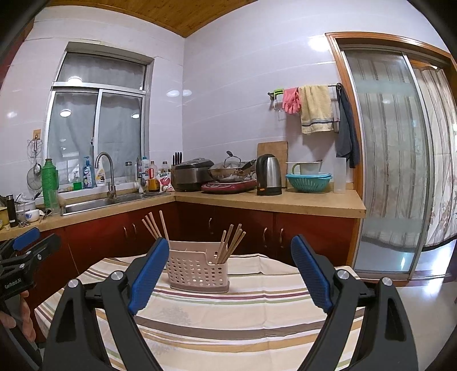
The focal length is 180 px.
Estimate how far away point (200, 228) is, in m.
1.093
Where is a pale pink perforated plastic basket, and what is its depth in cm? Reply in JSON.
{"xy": [192, 269], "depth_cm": 44.8}
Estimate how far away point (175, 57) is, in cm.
167.8
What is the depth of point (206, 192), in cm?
120.1
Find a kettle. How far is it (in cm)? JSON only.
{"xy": [267, 165], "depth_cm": 93.8}
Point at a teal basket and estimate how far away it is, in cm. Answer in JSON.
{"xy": [303, 183], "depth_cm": 96.5}
